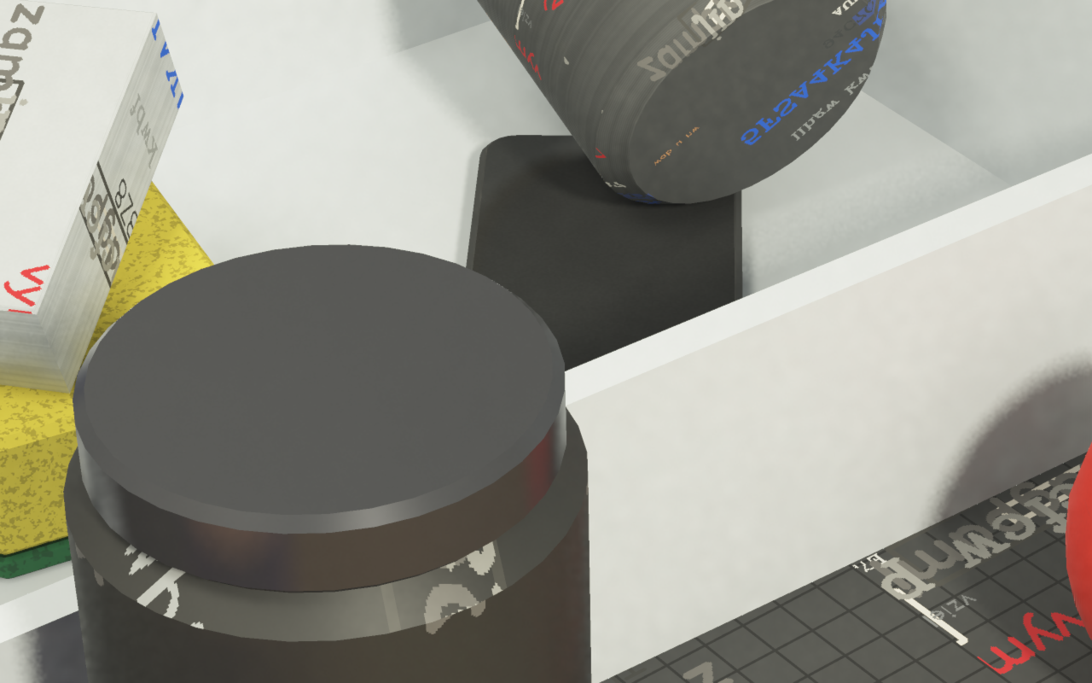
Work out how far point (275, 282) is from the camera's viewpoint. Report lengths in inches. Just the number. 20.0
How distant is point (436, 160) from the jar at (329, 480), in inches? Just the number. 14.2
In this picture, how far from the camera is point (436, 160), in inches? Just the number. 32.2
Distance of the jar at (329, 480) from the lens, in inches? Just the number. 18.3
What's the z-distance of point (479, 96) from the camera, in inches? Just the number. 33.3
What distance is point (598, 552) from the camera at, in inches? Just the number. 24.7
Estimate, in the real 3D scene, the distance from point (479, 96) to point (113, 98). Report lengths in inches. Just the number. 7.3
